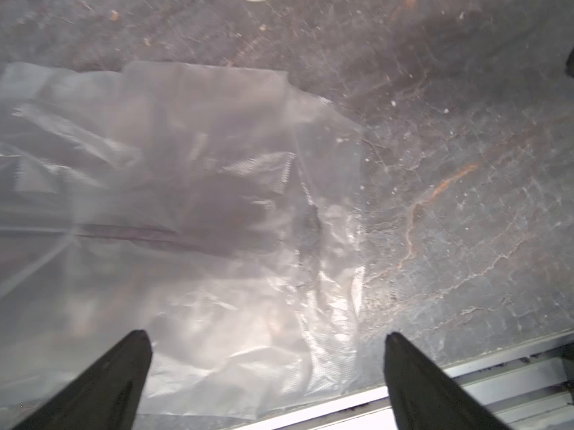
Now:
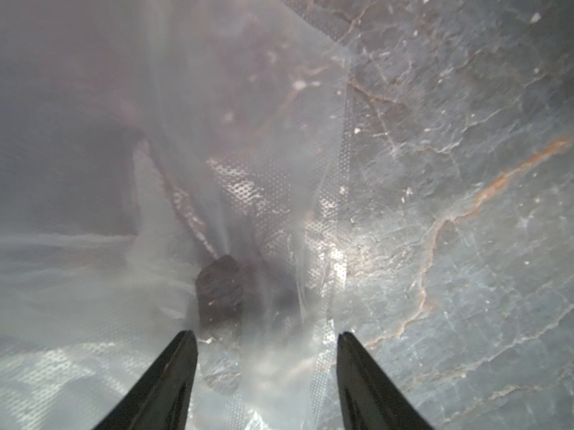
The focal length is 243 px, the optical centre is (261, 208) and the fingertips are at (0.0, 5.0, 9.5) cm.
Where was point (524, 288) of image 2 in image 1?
[468, 243]
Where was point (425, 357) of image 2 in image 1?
[416, 283]
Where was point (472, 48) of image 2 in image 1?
[418, 124]
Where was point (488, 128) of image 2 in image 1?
[432, 158]
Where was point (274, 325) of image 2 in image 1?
[330, 256]
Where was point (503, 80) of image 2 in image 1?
[435, 137]
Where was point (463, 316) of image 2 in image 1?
[435, 259]
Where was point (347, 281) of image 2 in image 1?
[367, 235]
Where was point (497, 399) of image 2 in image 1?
[466, 315]
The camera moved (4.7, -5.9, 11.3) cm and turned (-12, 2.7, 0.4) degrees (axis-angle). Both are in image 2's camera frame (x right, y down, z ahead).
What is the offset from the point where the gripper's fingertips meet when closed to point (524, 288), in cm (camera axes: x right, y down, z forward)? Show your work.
In image 1: (468, 243)
Lens distortion: small
With the camera's turn undone = (468, 243) rotated by (12, -2.7, -0.4) degrees = (448, 190)
Shift in y = 190 − 288 = -98 px
Pixels from centre = 190 − 208 = -18 px
Depth = (focal length × move down − pixels from centre × move ahead) / shift = (243 × (-5.9) − (-18) × 11.3) / (-98) = (-1433.7 − (-203.4)) / (-98) = -1230.3 / (-98) = 12.6 cm
Right of the camera ≈ 13.6 cm
Down from the camera ≈ 3.9 cm
From the fingertips = (right, down, depth) − fingertips = (13.6, 3.9, 12.6) − (0.0, 5.0, 9.5) = (13.6, -1.1, 3.1) cm
Between the fingers? no
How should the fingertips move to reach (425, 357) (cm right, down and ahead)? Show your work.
In image 1: (416, 283)
Lens distortion: small
With the camera's turn undone = (416, 283) rotated by (12, -2.7, -0.4) degrees = (395, 228)
Shift in y = 228 − 357 = -129 px
Pixels from centre = 228 − 208 = 20 px
Depth = (focal length × move down − pixels from centre × move ahead) / shift = (243 × (-5.9) − 20 × 11.3) / (-129) = (-1433.7 − 226) / (-129) = -1659.7 / (-129) = 12.9 cm
Right of the camera ≈ 8.7 cm
Down from the camera ≈ 7.4 cm
From the fingertips = (right, down, depth) − fingertips = (8.7, 7.4, 12.9) − (0.0, 5.0, 9.5) = (8.7, 2.4, 3.4) cm
Between the fingers? no
